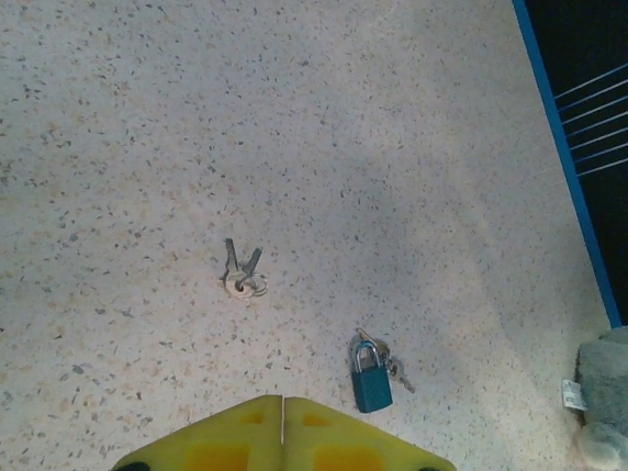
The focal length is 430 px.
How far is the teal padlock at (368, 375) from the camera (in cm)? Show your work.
Physical span ≈ 2.3 cm
Edges: (352, 379), (387, 372)
Span in the image = √((387 − 352)² + (379 − 372)²) = 36 px
Depth = focal length × physical span ÷ span in the image = 430 × 2.3 ÷ 36 = 27.5 cm
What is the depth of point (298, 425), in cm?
7.6
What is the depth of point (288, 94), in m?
0.285
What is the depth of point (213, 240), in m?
0.232
